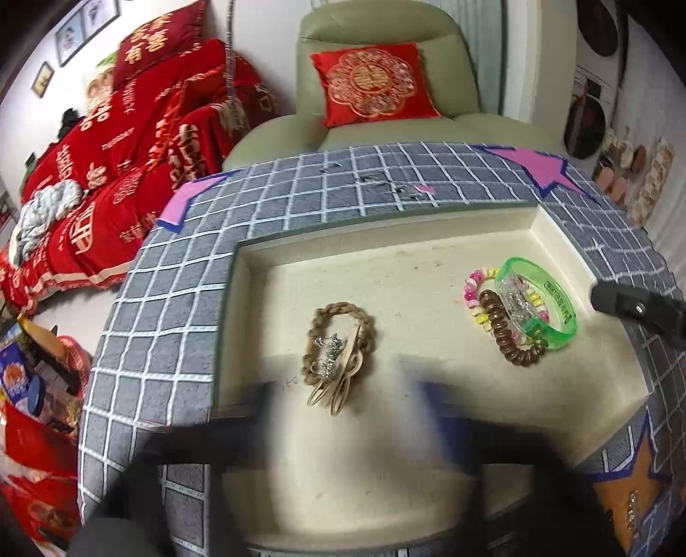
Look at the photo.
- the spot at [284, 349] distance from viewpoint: 17.4 centimeters
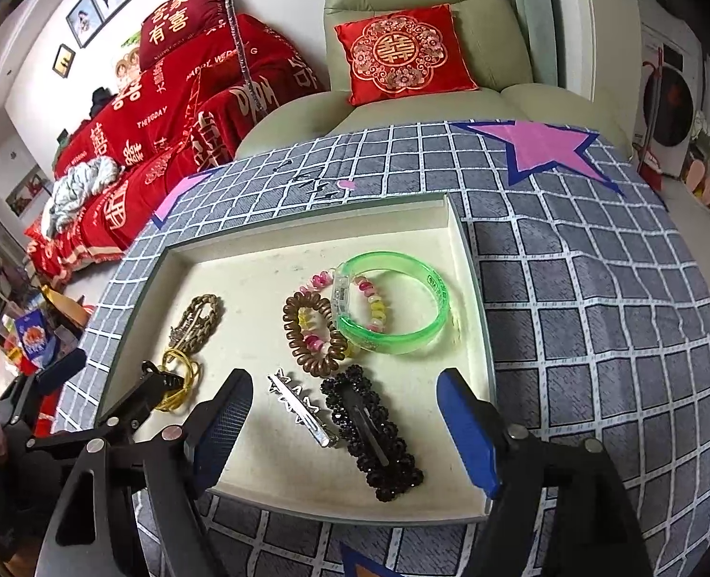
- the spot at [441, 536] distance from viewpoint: 10.7 centimeters
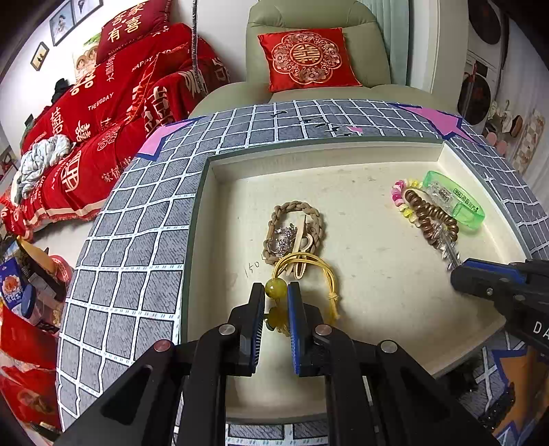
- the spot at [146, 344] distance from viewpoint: 12.2 centimeters
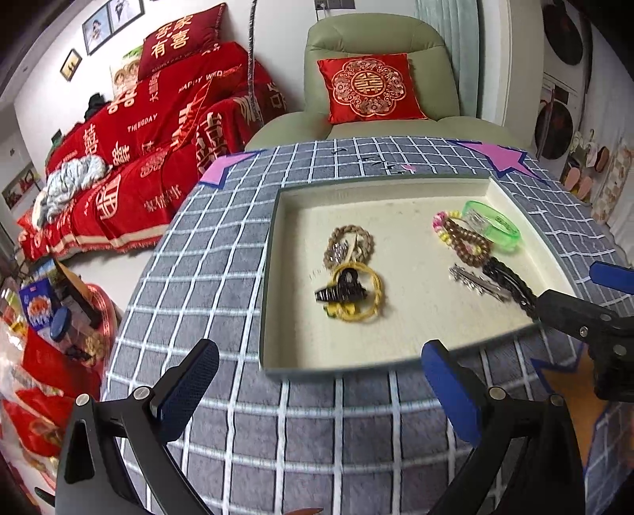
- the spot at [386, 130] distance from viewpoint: 74.3 centimeters
